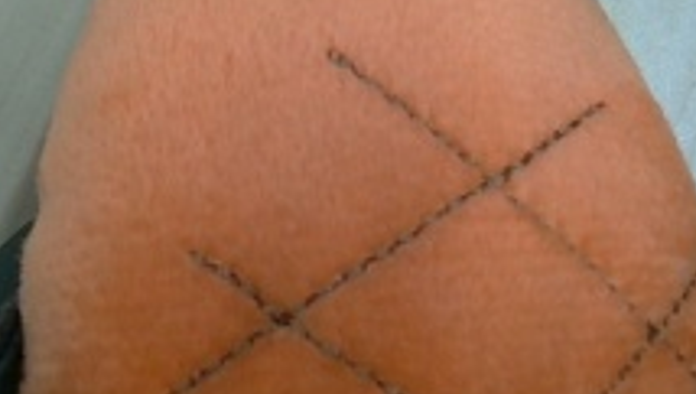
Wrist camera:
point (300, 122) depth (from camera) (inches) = 2.6
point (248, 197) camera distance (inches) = 2.5
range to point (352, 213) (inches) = 2.5
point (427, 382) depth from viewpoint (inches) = 2.5
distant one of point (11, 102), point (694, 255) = point (11, 102)
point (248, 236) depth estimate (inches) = 2.5
